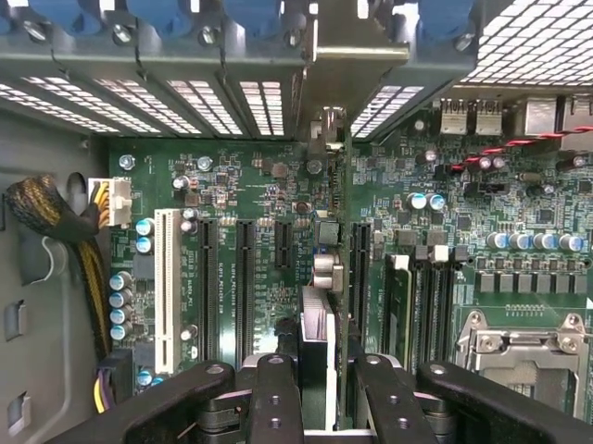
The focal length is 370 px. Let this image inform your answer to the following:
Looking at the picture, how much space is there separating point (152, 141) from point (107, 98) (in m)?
0.075

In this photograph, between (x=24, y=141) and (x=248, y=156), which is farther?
(x=248, y=156)

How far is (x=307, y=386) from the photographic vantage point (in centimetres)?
12.2

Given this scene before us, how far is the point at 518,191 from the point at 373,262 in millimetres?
88

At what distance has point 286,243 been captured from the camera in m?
0.190

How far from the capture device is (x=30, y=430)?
0.489 feet

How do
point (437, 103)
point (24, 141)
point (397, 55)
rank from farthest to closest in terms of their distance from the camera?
point (437, 103)
point (24, 141)
point (397, 55)

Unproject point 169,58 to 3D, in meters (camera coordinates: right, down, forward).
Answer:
(-0.030, -0.040, 0.086)

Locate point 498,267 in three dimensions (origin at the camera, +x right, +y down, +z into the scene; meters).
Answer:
(0.111, 0.023, 0.199)

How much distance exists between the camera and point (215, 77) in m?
0.097

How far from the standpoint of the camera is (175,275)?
7.44 inches

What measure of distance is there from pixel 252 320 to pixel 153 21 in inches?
6.08

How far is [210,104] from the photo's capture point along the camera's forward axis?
12.5cm

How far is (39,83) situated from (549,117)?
0.666 ft

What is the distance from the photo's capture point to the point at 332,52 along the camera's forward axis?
0.274 ft

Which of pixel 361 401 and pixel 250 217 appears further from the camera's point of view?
pixel 250 217

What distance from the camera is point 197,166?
0.636ft
